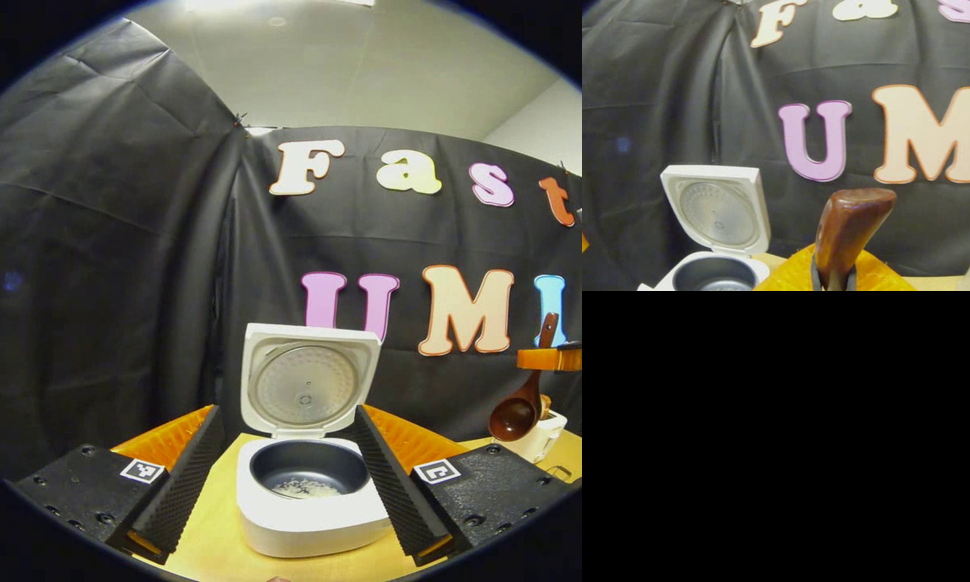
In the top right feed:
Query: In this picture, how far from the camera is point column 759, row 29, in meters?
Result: Around 0.770m.
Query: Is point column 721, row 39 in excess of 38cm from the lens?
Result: Yes.
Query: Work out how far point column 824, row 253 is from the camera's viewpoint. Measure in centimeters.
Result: Around 8.6cm.
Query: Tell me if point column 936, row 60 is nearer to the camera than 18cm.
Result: No.
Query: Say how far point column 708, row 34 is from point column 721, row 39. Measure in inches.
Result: Around 7.2in.
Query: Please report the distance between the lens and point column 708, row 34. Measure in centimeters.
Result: Around 98.1cm.
